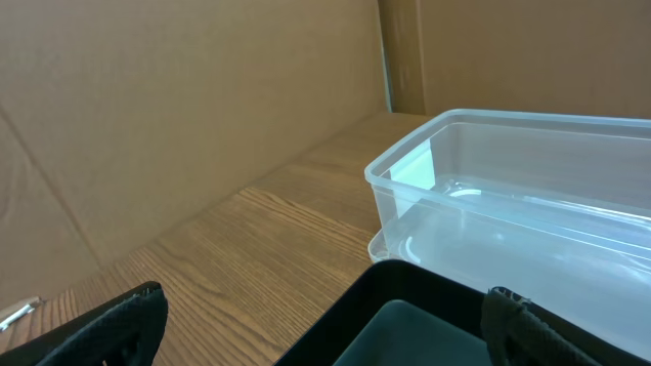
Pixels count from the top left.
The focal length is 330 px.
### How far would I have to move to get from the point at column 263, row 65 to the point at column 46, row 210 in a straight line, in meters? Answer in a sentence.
distance from the point at column 263, row 65 to the point at column 46, row 210 is roughly 0.356 m

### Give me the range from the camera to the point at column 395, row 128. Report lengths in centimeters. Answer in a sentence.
Measured from the camera, the point at column 395, row 128 is 66.2 cm away.

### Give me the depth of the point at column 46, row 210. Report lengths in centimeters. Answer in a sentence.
Looking through the camera, the point at column 46, row 210 is about 39.2 cm away.

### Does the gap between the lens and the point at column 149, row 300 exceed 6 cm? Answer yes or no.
yes

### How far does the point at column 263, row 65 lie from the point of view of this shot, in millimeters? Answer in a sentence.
The camera is separated from the point at column 263, row 65 by 543 mm.

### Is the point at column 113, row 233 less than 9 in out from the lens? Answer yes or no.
no

